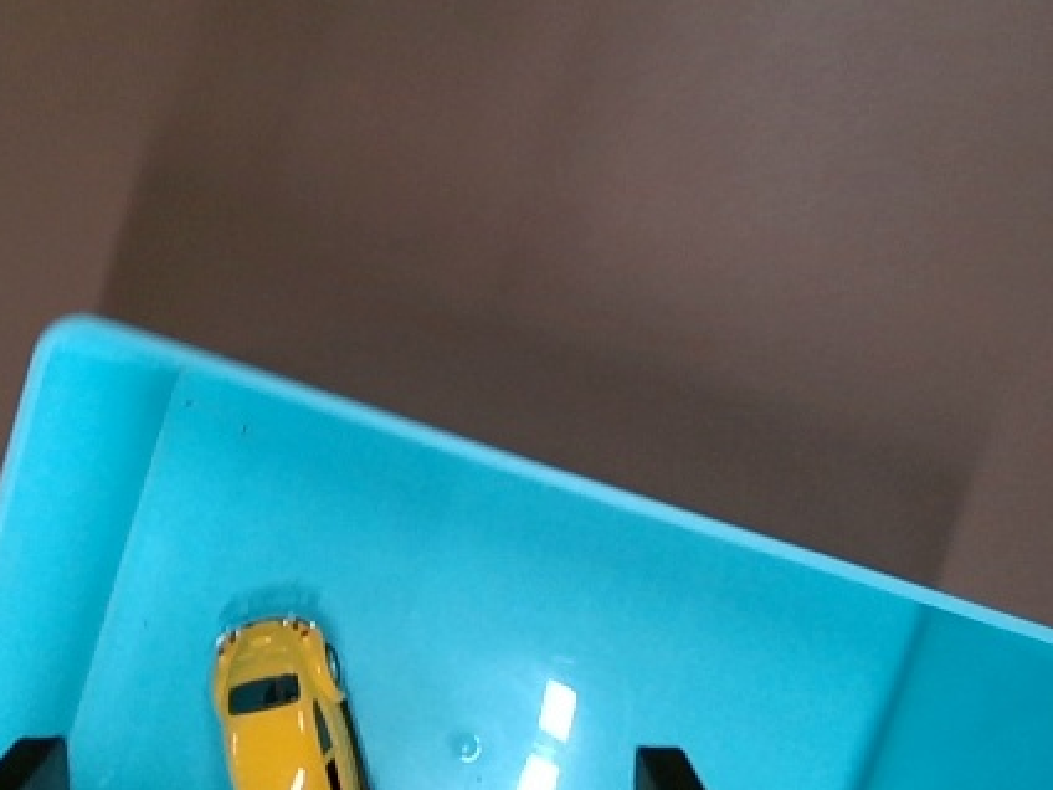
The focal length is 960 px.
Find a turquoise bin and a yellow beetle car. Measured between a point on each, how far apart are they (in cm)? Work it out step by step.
Turquoise bin: pixel (900, 736), depth ≈ 34.8 cm
Yellow beetle car: pixel (299, 773), depth ≈ 34.1 cm
Difference in the image plane ≈ 21.8 cm
Depth difference = 34.8 - 34.1 = 0.7 cm
Distance = √(difference in the image plane² + depth difference²) = √(21.8² + 0.7²) = 21.8 cm
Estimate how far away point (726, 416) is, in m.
0.356
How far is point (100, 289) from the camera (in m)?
0.368
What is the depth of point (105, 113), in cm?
36.4
